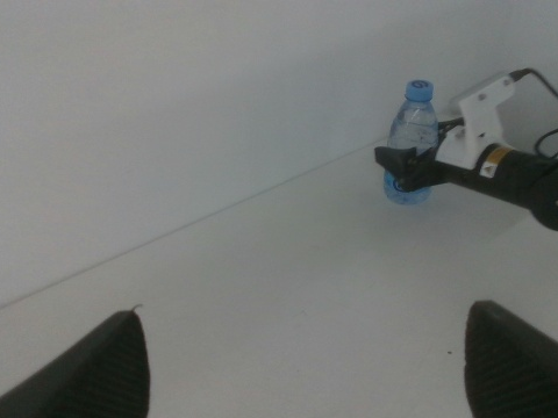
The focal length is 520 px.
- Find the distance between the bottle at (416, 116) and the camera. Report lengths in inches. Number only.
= 25.0
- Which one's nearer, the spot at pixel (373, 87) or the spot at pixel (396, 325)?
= spot at pixel (396, 325)
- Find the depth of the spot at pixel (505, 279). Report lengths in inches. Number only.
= 23.1
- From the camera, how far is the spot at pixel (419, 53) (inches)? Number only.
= 31.0
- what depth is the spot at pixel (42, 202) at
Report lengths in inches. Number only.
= 22.8
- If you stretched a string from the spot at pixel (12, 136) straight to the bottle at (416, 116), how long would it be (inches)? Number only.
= 17.4
